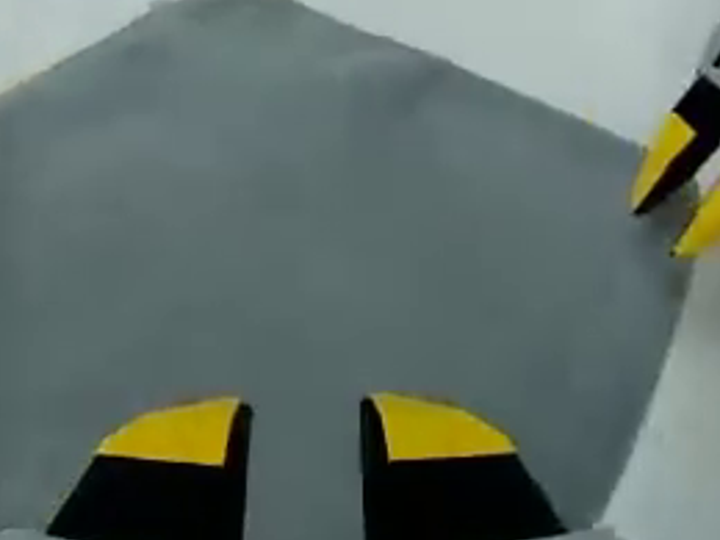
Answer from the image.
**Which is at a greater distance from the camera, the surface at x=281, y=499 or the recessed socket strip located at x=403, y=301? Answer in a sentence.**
No recessed socket strip in view, so I can't say.

**quick check: the surface at x=45, y=391 or the surface at x=522, y=87 closer to cam? Answer in a sentence.**
That would be the surface at x=45, y=391.

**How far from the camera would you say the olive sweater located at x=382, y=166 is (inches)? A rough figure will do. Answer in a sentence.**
I don't see an olive sweater.

**What depth would a depth sensor at the camera report for the towel located at x=236, y=209 (inches)? A rough figure will do. Answer in a sentence.**
I'd say 10 in.

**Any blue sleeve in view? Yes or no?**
No

